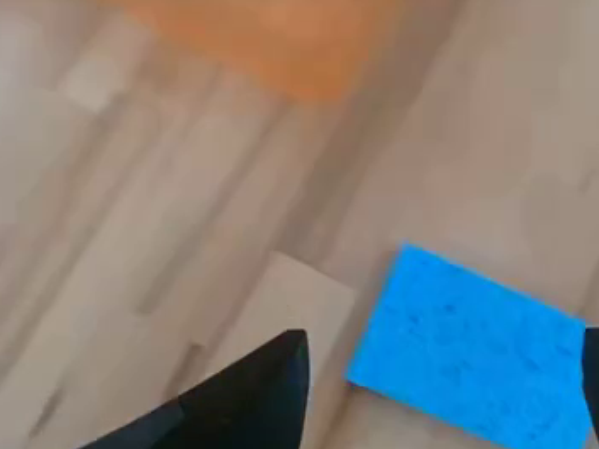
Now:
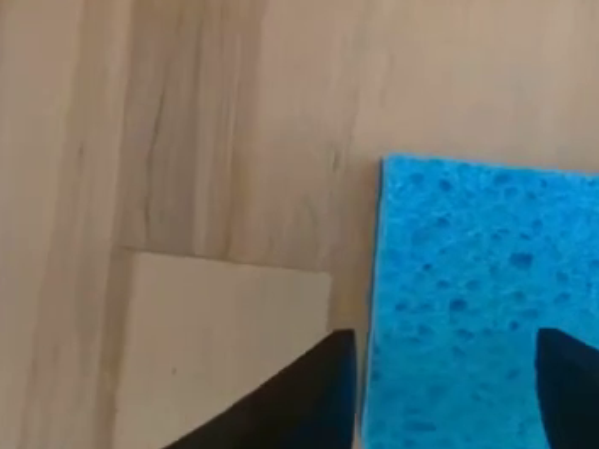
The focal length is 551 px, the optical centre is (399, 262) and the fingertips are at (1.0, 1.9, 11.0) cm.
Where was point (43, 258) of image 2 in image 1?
[239, 244]
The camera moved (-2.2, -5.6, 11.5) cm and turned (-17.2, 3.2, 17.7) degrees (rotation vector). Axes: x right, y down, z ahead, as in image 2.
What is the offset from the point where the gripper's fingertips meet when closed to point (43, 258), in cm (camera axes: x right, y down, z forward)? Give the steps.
Same point in image 1: (239, 244)
Lens distortion: small
Without the rotation = (239, 244) rotated by (17.2, -3.2, -17.7) degrees = (173, 132)
Disparity in x = 173 - 43 = 130 px
Pixels from centre = 173 - 399 = -226 px
Depth = (focal length · move right - pixels from centre · move ahead) / disparity = (551 · (-2.2) - (-226) · 11.5) / 130 = (-1212.2 - (-2599)) / 130 = 1386.8 / 130 = 10.7 cm
Right of the camera = (x - centre x) · depth / focal length = (43 - 399) · 10.7 / 551 = -6.9 cm
Down from the camera = (y - centre y) · depth / focal length = (258 - 262) · 10.7 / 551 = -0.1 cm
From the fingertips = (right, down, depth) - fingertips = (-6.9, -0.1, 10.7) - (1.0, 1.9, 11.0) = (-7.9, -2.0, -0.3) cm
Is that point where the fingertips would close? no
